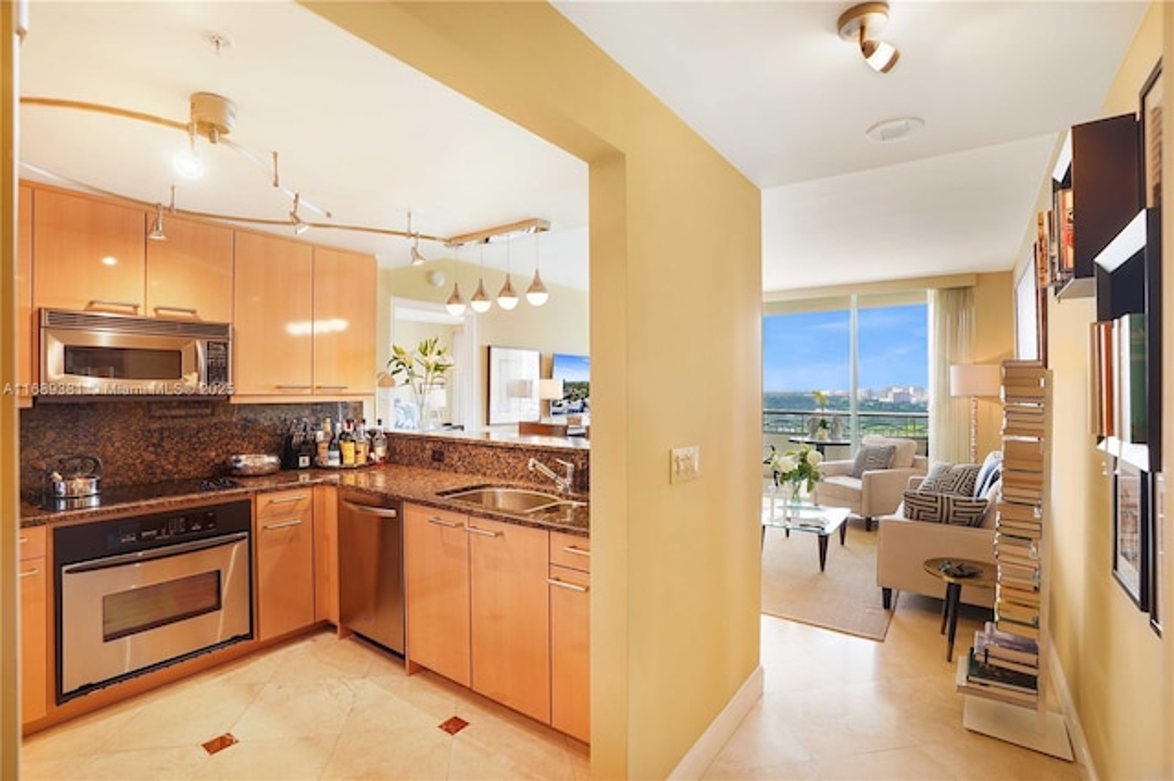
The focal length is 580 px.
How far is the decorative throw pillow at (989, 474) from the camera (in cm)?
399.8
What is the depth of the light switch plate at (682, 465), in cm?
202.1
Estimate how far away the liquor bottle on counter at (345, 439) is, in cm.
366.2
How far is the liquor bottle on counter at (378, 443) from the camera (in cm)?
385.7
